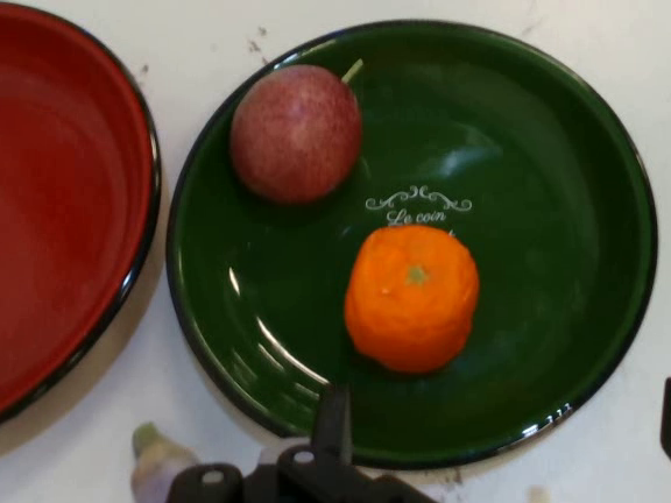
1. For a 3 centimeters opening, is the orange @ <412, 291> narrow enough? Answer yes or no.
no
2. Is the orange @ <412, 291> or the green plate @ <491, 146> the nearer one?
the orange
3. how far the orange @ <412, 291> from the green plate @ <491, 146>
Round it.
11 centimeters
